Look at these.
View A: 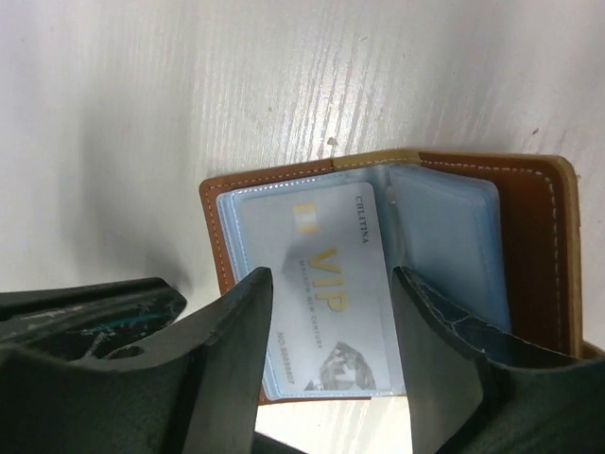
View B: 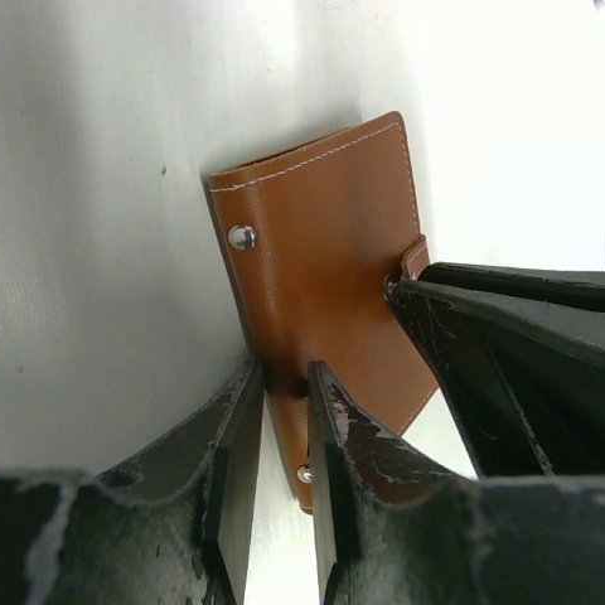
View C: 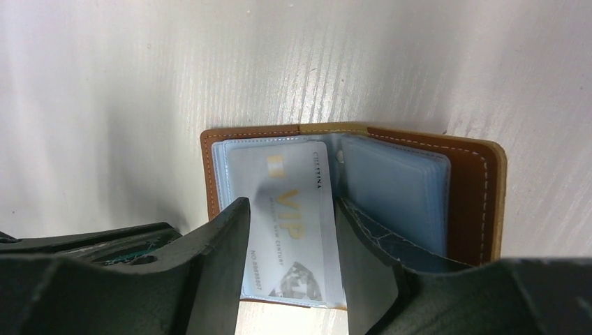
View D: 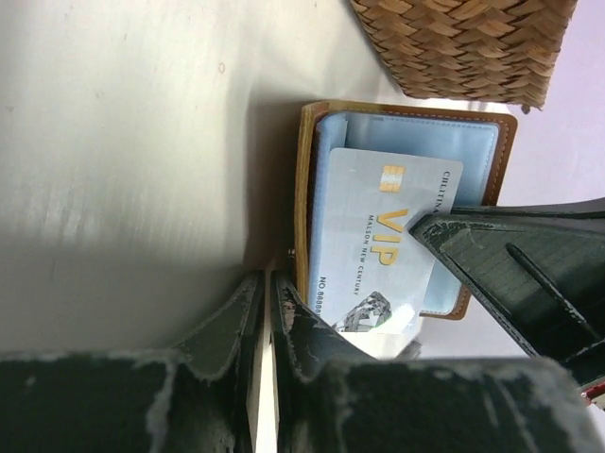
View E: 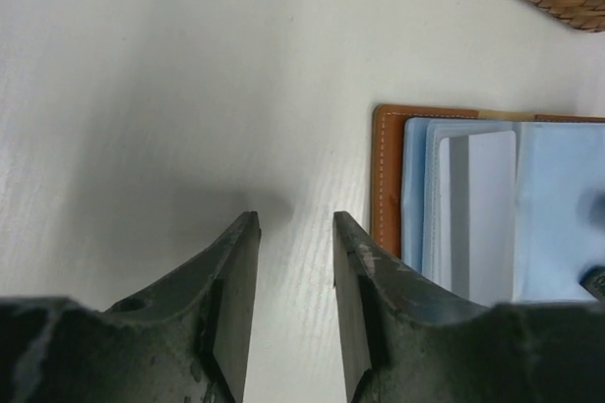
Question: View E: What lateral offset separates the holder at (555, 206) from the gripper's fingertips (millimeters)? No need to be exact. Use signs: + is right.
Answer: +130

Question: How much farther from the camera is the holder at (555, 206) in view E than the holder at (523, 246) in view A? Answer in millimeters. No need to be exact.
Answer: 102

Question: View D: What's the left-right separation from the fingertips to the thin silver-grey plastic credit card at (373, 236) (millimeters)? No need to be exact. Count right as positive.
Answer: +45

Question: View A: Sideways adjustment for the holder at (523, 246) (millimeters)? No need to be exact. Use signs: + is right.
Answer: +52

